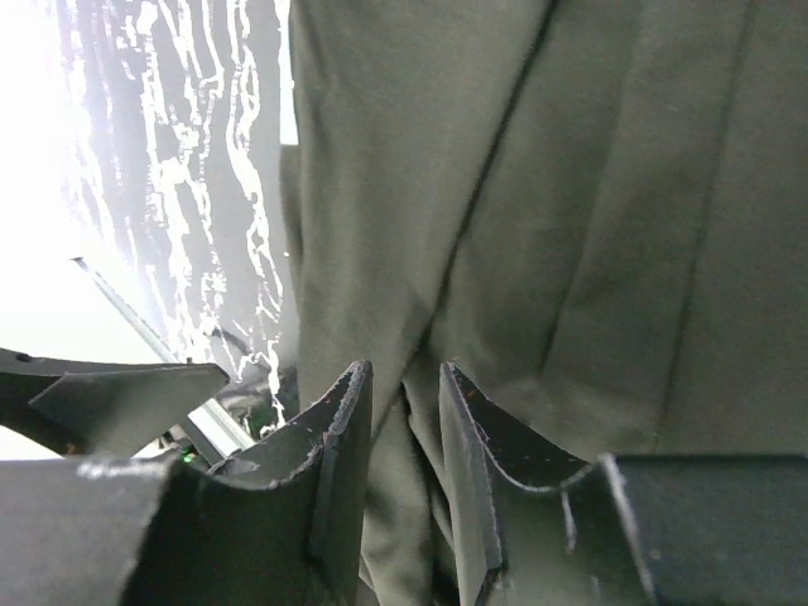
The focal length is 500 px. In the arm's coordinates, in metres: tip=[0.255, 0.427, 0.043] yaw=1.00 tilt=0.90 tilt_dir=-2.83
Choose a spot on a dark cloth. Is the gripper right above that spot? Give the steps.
Dark cloth: pixel (546, 195)
Spot straight below the gripper: (453, 348)
Error right in the image ≈ 0.028 m
Error up in the image ≈ 0.052 m
Image right, in the arm's axes = (cos(yaw), sin(yaw)) = (cos(1.00), sin(1.00)) = (0.540, 0.841)
Image up, in the arm's axes = (-sin(yaw), cos(yaw)) = (-0.841, 0.540)
Move = error right × image right + error up × image up = 0.028 × (0.540, 0.841) + 0.052 × (-0.841, 0.540) = (-0.029, 0.052) m
New position = tip + move = (0.255, 0.427) + (-0.029, 0.052) = (0.226, 0.479) m
Length of the move = √((-0.029)² + 0.052²) = 0.060 m
Lined up (within 0.02 m)? 0.060 ≥ 0.02, so no
